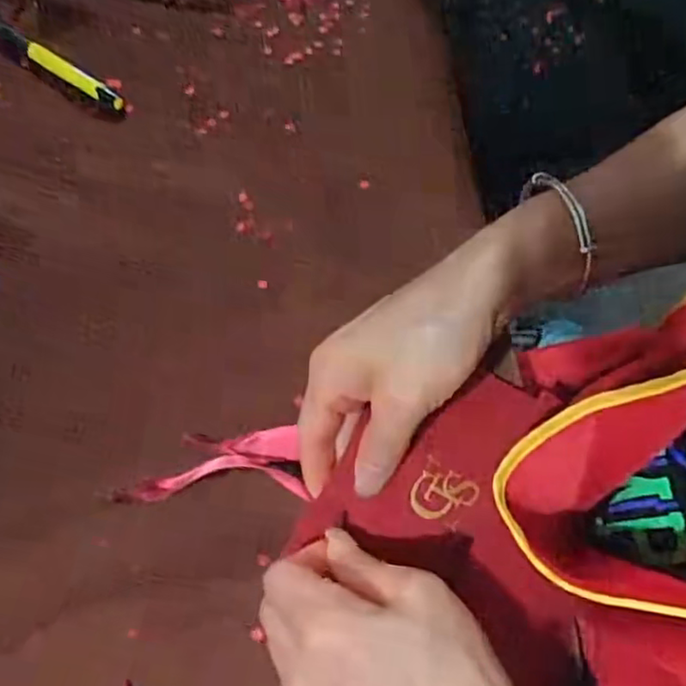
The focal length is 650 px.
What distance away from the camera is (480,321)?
0.265m

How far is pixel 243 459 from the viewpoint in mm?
328

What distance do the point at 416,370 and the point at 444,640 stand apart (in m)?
0.102

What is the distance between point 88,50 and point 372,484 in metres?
0.333

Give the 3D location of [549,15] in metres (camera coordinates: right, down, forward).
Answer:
(0.152, -0.240, 0.475)

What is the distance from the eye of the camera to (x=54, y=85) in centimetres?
41.2

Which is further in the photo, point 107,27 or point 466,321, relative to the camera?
point 107,27

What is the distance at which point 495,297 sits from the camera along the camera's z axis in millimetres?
265

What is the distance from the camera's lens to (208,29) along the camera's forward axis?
422 millimetres

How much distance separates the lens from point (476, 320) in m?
0.264

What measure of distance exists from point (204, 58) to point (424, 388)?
0.915 feet

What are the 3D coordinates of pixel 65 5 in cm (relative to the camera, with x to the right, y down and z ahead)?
(-18.0, -21.9, 42.1)

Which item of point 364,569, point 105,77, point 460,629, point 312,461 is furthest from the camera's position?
point 105,77

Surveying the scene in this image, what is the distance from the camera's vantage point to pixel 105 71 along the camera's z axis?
418 millimetres

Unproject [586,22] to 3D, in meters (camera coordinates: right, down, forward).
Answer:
(0.180, -0.236, 0.478)

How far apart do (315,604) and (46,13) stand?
0.402 meters

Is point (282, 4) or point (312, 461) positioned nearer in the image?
point (312, 461)

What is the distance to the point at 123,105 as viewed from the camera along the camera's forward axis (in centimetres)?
40.6

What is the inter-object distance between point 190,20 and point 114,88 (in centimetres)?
6.9

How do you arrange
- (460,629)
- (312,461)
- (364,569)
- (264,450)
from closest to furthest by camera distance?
1. (460,629)
2. (364,569)
3. (312,461)
4. (264,450)

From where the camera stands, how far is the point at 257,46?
426 mm

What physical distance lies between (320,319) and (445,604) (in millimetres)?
256

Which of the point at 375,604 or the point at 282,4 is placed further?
the point at 282,4
